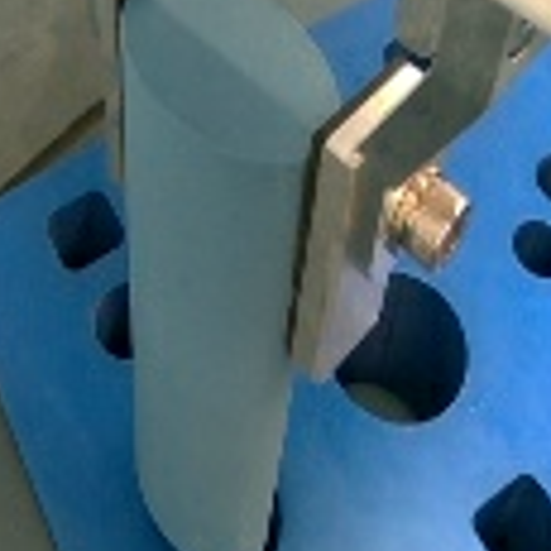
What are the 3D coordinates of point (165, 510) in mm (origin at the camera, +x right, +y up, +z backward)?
(-26, -42, -175)

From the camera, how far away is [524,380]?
0.767 ft

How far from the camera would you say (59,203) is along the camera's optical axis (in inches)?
10.08

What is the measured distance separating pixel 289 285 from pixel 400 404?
0.161 m

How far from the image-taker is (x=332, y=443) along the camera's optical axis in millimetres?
219

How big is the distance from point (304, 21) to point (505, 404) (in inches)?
8.19

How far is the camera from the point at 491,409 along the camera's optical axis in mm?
228

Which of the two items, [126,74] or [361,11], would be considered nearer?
[126,74]

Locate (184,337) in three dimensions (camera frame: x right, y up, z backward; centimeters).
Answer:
(-1.7, -0.9, -13.5)

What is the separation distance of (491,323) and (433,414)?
0.127 ft

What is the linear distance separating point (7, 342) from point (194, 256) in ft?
0.413

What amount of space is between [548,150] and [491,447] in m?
0.097

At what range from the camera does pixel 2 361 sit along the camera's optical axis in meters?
0.223

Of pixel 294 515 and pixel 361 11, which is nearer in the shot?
pixel 294 515

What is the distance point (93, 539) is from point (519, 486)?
0.401ft

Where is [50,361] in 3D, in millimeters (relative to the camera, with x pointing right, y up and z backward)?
(-69, -20, -224)

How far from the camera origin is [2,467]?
0.260m

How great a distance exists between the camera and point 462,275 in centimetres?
25.1

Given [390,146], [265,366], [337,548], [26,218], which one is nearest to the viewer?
[390,146]

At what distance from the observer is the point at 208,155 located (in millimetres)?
113

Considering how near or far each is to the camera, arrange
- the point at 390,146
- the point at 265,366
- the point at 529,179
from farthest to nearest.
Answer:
the point at 529,179, the point at 265,366, the point at 390,146

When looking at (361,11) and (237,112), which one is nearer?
(237,112)

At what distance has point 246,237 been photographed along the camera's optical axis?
11.9 centimetres
